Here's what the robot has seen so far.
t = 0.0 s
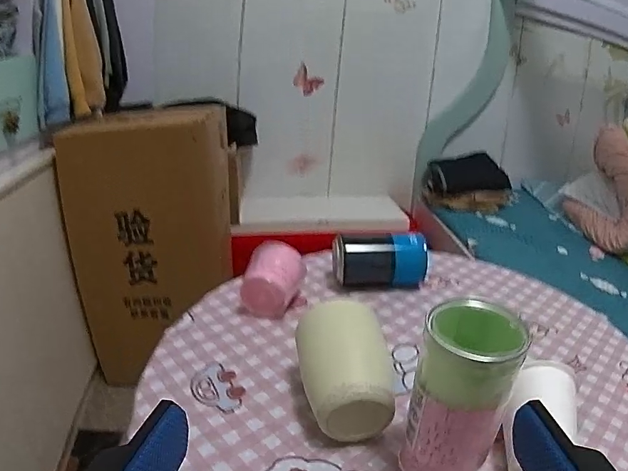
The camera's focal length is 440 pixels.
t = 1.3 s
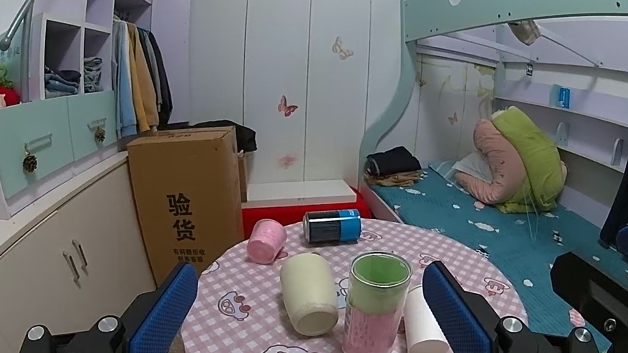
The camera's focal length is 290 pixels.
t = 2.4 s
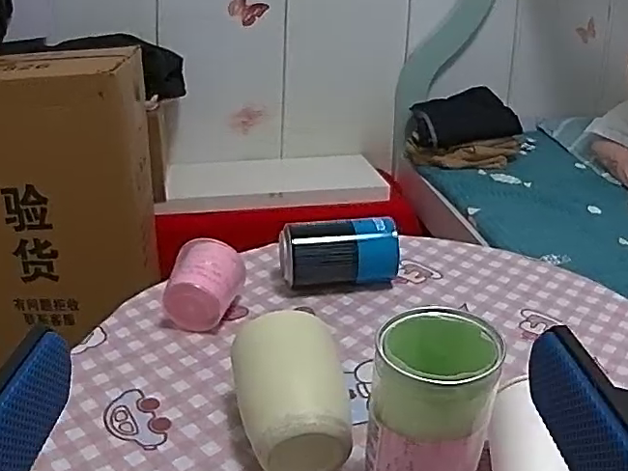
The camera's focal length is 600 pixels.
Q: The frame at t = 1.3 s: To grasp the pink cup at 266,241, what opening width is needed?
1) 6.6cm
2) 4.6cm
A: 1)
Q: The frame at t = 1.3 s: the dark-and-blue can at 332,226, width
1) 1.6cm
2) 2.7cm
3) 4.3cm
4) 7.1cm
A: 4)
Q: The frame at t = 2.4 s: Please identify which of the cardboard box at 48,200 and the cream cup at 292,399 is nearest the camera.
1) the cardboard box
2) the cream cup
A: 2)
